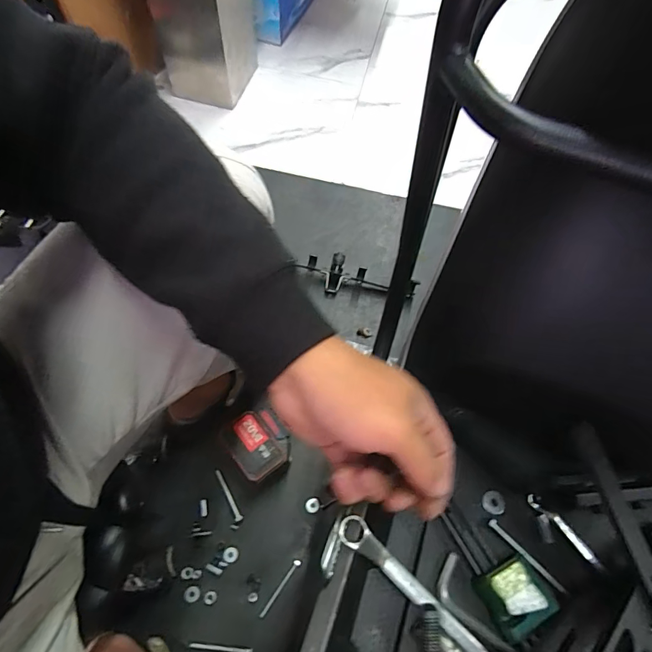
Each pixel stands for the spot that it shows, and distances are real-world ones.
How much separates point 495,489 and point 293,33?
146.5cm

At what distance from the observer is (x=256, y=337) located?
26.5cm

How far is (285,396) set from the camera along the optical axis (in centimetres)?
27.2

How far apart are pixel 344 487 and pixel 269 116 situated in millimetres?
1246

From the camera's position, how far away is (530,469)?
42.7 centimetres

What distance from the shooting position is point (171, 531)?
26.47 inches

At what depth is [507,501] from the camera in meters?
0.42

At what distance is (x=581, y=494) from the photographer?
40.0 centimetres

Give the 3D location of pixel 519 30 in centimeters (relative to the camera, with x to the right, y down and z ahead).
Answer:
(15.9, -24.3, 33.8)

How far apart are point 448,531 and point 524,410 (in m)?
0.15

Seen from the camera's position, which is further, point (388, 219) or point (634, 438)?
point (388, 219)

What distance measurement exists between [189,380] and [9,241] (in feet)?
1.87

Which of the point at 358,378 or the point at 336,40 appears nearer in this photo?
the point at 358,378

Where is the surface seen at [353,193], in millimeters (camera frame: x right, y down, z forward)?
(72, -342, 1058)

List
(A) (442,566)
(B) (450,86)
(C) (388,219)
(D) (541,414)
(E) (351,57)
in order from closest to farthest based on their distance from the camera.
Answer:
1. (B) (450,86)
2. (A) (442,566)
3. (D) (541,414)
4. (C) (388,219)
5. (E) (351,57)

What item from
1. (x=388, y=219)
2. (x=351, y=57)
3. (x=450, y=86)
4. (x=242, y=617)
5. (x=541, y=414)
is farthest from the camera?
(x=351, y=57)

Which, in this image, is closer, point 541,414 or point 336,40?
point 541,414

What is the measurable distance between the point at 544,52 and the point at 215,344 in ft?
1.10

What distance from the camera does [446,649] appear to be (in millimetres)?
343

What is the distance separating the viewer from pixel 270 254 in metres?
0.27

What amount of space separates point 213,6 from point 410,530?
3.770 ft

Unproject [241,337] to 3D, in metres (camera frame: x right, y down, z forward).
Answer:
(-0.056, 0.007, 0.270)

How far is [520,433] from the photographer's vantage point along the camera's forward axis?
1.445 feet
